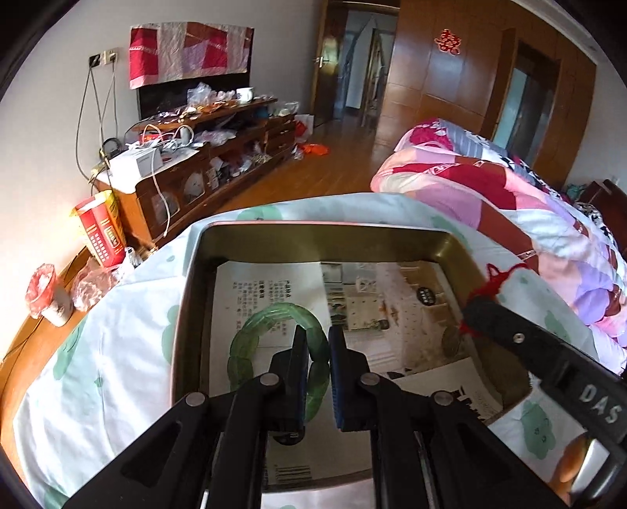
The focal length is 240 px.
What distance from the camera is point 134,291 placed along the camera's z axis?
0.15 m

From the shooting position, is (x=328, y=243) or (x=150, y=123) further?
(x=150, y=123)

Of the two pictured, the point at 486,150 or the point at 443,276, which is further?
the point at 486,150

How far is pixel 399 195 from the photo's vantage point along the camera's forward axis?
0.29 metres

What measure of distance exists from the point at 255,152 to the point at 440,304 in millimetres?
1573

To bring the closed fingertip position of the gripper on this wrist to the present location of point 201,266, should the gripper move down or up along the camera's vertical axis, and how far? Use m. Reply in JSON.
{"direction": "up", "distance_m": 0.038}

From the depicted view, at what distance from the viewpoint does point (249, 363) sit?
13.0 centimetres

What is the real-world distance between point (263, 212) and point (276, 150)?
1.63 meters

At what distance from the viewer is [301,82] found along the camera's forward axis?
206.5 centimetres

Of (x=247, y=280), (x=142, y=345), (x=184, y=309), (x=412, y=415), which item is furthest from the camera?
(x=247, y=280)

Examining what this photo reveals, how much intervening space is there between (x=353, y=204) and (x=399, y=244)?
0.308 feet

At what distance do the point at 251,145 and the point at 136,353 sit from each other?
1.56 meters

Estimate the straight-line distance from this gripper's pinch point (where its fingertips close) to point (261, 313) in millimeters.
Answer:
32

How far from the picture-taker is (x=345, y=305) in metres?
0.17

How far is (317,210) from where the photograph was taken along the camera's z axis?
24.7 centimetres

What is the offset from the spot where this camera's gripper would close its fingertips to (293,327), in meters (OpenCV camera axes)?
(-0.014, 0.002, 0.020)

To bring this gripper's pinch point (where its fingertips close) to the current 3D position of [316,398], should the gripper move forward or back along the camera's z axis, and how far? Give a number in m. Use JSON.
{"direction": "back", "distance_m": 0.030}

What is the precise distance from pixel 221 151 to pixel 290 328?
1259 mm

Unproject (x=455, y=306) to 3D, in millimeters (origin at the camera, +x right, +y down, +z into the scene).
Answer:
(120, 31, 181)

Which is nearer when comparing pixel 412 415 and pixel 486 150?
pixel 412 415

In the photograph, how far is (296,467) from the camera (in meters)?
0.10

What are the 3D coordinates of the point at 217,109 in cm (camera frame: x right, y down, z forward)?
(-48.8, -79.8, 92.5)

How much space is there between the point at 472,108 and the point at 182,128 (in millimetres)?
2798

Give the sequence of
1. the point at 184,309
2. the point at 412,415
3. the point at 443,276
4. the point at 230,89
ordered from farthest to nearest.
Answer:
the point at 230,89
the point at 443,276
the point at 184,309
the point at 412,415

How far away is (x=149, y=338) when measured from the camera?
0.431 feet

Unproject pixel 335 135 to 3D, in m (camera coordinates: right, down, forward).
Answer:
(0.239, -1.628, 2.575)

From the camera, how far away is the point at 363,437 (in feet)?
0.37
